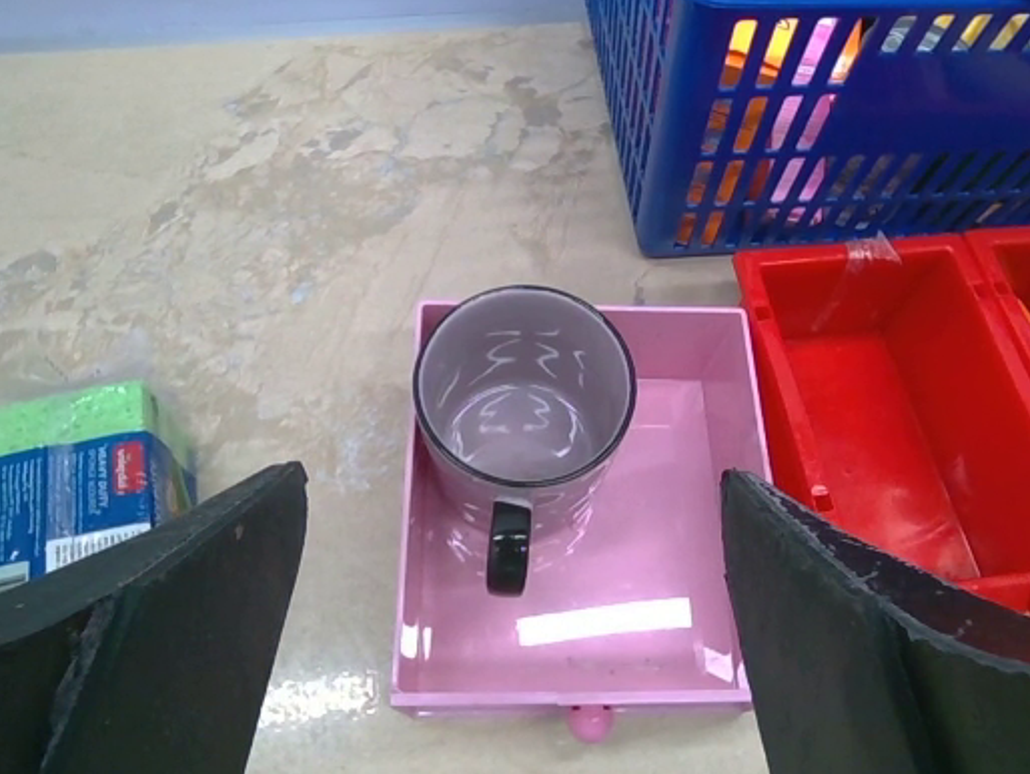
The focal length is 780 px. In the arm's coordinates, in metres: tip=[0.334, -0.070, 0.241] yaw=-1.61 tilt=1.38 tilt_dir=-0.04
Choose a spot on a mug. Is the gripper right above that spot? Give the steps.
Mug: at (526, 373)
Where the gripper would land: (503, 675)
Error right in the image ≈ 0.006 m
Error up in the image ≈ 0.129 m
Image right, in the arm's axes = (cos(yaw), sin(yaw)) = (cos(-1.61), sin(-1.61)) = (-0.039, -0.999)
Image up, in the arm's axes = (-sin(yaw), cos(yaw)) = (0.999, -0.039)
Move = error right · image right + error up · image up = 0.006 · (-0.039, -0.999) + 0.129 · (0.999, -0.039) = (0.129, -0.011) m
New position = tip + move = (0.334, -0.070) + (0.129, -0.011) = (0.463, -0.081) m
Distance to move = √(0.129² + (-0.011)²) = 0.129 m
Lined up (within 0.02 m)? 0.129 ≥ 0.02, so no
